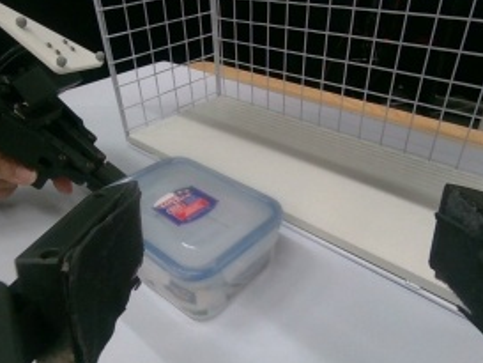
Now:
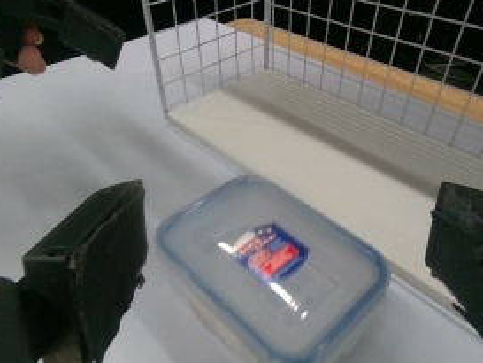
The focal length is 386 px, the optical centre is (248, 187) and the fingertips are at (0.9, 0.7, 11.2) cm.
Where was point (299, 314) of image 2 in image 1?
[205, 242]
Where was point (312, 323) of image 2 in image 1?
[214, 248]
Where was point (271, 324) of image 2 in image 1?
[182, 250]
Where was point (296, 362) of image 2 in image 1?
[201, 272]
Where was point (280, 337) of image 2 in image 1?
[188, 257]
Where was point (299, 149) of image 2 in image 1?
[248, 154]
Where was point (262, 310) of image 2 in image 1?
[175, 242]
